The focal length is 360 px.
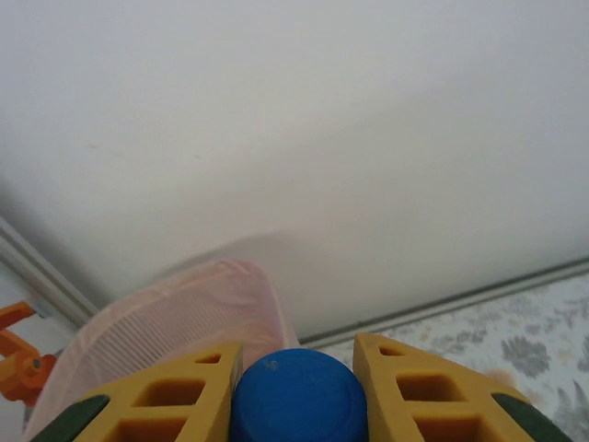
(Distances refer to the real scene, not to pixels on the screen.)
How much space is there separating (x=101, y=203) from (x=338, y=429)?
0.51 metres

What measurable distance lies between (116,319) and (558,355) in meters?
0.58

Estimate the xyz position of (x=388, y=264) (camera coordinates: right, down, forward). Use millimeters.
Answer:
(162, 72, 598)

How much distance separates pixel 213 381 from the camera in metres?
0.07

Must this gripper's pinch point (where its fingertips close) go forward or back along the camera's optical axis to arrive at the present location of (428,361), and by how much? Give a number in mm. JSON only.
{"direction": "back", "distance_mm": 20}

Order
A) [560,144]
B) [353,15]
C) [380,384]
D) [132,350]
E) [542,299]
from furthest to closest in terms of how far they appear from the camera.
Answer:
1. [542,299]
2. [560,144]
3. [132,350]
4. [353,15]
5. [380,384]

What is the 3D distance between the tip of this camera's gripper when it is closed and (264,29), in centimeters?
37.8

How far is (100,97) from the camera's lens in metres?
0.41

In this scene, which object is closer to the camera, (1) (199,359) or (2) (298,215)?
(1) (199,359)

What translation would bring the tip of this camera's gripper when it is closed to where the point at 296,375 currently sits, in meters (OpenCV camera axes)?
(-0.001, -0.002, -0.015)

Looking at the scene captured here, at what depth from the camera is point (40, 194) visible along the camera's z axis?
482 millimetres

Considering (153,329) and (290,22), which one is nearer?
(290,22)

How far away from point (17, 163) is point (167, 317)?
27.4cm

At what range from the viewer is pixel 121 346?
16.87 inches

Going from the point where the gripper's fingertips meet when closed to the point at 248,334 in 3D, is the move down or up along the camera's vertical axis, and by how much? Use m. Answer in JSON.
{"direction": "down", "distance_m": 0.110}

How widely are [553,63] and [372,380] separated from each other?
0.51m

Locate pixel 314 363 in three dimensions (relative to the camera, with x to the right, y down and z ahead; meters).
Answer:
(0.005, 0.032, 0.080)

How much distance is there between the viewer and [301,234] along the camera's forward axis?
549 mm

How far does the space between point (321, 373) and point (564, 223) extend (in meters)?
0.66

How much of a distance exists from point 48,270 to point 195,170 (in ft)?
0.82

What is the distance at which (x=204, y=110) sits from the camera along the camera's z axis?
431 millimetres

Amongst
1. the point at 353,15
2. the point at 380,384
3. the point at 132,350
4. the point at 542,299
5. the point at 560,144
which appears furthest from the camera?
the point at 542,299

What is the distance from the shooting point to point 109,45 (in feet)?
1.26

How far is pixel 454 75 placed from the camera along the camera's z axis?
426mm

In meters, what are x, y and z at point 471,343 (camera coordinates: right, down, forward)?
(0.276, 0.187, 0.547)

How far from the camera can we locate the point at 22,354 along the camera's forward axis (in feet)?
1.48
